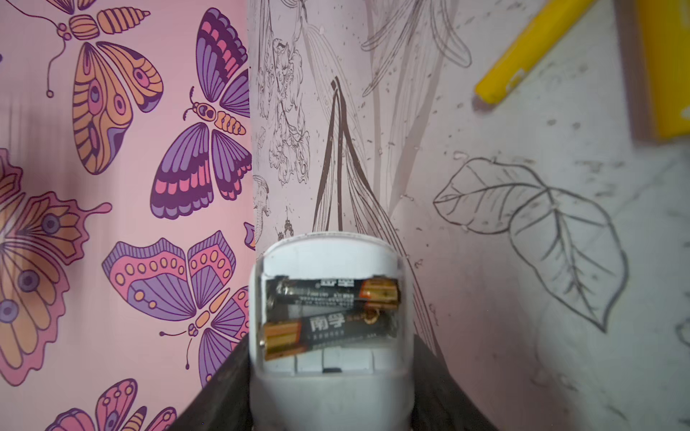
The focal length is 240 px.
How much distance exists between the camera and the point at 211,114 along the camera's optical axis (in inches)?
17.44

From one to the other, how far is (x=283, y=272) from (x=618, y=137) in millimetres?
104

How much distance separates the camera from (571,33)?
7.5 centimetres

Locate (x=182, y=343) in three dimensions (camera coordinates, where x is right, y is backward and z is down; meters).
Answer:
(-0.237, -0.386, 0.198)

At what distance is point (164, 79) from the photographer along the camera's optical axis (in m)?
0.413

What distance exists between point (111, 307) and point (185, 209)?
164 millimetres

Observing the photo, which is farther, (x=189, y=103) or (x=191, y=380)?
(x=189, y=103)

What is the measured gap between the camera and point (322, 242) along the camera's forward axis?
3.27 inches

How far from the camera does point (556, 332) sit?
0.258 feet

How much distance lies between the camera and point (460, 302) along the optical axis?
106 mm

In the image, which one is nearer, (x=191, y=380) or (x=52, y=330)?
(x=52, y=330)

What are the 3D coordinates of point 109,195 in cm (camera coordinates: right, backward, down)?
(-33.2, -36.3, -2.1)

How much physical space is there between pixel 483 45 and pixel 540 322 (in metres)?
0.099

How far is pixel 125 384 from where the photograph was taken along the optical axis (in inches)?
13.78

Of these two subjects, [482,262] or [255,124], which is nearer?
[482,262]

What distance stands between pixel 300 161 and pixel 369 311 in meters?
0.191

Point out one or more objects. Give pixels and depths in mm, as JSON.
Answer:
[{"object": "white remote control", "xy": [324, 257], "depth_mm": 83}]

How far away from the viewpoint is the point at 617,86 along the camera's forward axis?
67mm
